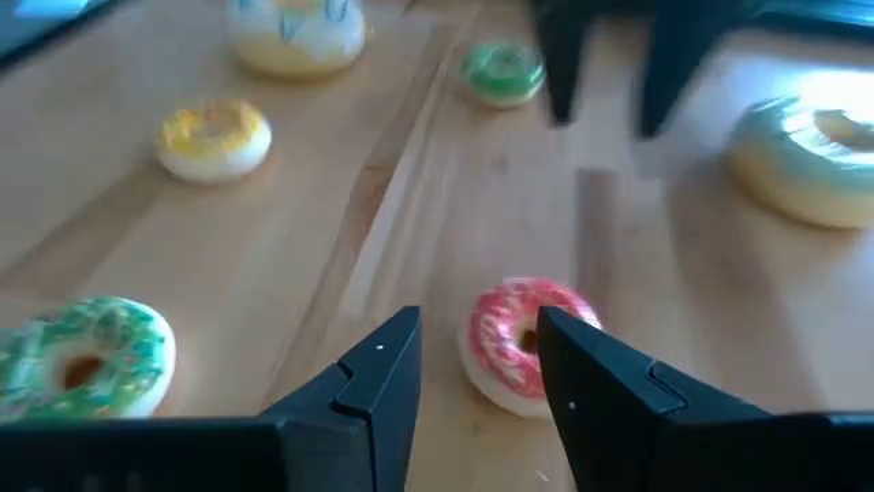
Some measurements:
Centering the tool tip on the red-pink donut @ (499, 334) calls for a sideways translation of 0.6 centimeters right.
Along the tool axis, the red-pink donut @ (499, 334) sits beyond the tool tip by 2.6 centimeters.
